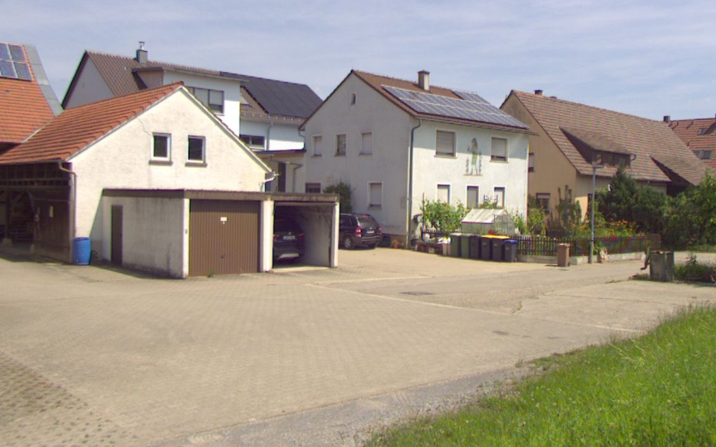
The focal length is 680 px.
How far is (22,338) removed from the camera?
1008 centimetres

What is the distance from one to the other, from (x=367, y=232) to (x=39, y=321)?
22.9 m

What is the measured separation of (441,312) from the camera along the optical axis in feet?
45.5

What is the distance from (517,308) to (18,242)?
25588 millimetres

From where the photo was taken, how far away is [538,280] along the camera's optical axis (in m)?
21.8

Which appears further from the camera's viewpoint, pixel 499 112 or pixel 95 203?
pixel 499 112

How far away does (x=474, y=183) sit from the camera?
1498 inches

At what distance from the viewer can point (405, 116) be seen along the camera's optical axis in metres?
34.5

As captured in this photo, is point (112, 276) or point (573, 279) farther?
point (573, 279)

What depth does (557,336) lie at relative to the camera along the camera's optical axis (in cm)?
1116

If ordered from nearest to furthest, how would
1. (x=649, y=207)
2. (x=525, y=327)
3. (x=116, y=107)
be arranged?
(x=525, y=327) < (x=116, y=107) < (x=649, y=207)

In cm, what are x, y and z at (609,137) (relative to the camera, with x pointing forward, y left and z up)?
(5122, -1891, 623)

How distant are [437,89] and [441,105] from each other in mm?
4339

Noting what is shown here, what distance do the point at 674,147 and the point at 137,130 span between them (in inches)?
2006

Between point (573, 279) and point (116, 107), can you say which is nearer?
point (573, 279)

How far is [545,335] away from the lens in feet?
36.8

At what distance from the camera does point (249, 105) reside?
43.1 meters

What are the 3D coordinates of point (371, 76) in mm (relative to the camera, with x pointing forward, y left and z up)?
(37559, -769, 7881)

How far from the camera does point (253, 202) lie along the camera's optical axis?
2122 centimetres

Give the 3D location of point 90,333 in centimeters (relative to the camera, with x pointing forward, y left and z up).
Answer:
(1048, 417, -165)

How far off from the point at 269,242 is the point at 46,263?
323 inches

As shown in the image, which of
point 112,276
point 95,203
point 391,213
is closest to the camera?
point 112,276

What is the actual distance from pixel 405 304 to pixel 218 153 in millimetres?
14311
